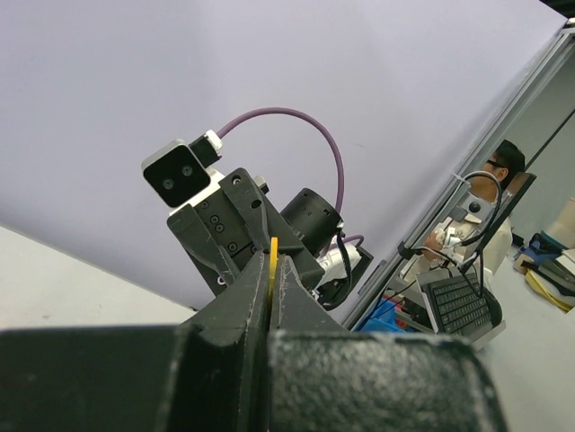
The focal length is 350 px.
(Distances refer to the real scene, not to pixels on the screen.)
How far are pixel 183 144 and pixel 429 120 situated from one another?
598 millimetres

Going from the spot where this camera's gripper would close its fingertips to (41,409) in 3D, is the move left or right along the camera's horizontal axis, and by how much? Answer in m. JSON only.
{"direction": "left", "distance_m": 0.016}

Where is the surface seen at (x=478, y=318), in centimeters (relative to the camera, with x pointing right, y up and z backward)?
(45.7, -23.2, -82.9)

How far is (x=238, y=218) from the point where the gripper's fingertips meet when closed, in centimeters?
11.2

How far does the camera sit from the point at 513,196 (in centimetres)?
60.4

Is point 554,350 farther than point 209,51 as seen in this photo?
Yes

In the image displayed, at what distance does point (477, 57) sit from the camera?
2.188ft

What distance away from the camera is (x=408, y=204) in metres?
0.797

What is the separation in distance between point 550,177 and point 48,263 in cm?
363.3

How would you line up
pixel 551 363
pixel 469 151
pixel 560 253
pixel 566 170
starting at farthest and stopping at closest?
1. pixel 566 170
2. pixel 560 253
3. pixel 551 363
4. pixel 469 151

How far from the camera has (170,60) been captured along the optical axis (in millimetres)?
707

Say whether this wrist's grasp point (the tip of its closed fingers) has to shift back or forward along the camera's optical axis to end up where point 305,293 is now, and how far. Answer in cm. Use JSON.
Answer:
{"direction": "back", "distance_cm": 5.1}

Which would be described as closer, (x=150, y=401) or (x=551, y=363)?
(x=150, y=401)

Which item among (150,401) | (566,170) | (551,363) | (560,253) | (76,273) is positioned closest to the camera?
(150,401)

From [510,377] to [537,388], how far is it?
181mm

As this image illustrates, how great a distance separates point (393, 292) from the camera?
889mm

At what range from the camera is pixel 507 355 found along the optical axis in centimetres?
237.7

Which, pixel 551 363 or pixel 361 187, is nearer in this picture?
pixel 361 187

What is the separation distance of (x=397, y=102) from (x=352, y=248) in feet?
1.132

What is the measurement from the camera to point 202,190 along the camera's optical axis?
0.292m

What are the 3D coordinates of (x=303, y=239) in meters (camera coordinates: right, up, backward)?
(0.016, -0.018, -0.331)

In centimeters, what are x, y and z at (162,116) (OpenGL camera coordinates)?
(-26.4, 22.1, -75.2)

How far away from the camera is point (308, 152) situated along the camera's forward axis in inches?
30.28

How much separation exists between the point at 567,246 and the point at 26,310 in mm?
3085

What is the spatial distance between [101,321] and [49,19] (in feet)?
2.021

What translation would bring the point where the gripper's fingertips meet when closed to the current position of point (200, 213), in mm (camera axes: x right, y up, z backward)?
(-58, 22, -115)

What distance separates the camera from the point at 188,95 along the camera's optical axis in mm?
732
